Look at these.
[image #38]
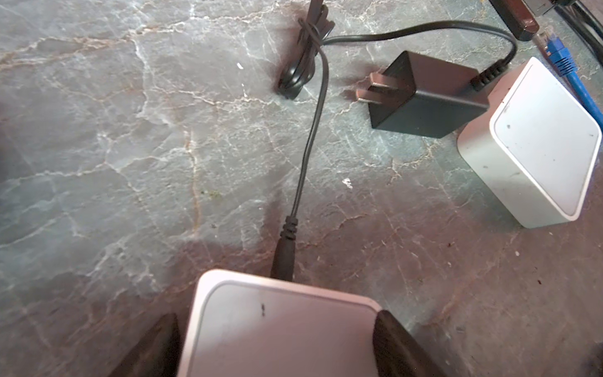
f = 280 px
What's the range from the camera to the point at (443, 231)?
Looks like 16.2 cm.
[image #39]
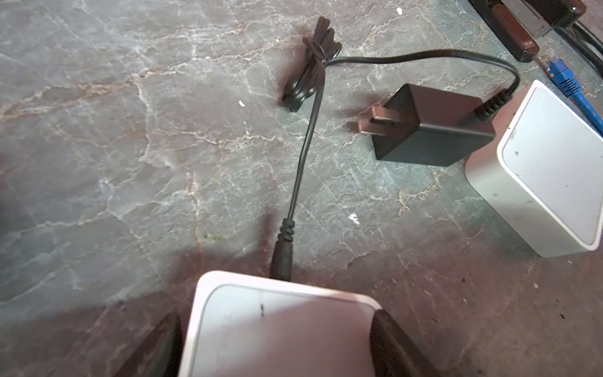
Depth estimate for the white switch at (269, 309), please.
Close to 9.3 cm.
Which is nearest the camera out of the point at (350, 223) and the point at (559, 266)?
Closer: the point at (350, 223)
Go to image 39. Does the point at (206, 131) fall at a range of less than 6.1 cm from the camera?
nope
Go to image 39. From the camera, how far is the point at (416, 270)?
Its depth is about 14.7 cm.
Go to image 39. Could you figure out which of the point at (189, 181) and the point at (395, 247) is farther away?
That would be the point at (395, 247).
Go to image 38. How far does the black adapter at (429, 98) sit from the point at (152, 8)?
Around 14.4 cm, point to point.
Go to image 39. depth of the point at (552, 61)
I'd estimate 27.9 cm.
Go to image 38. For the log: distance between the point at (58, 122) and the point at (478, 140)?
21.3 cm or so.
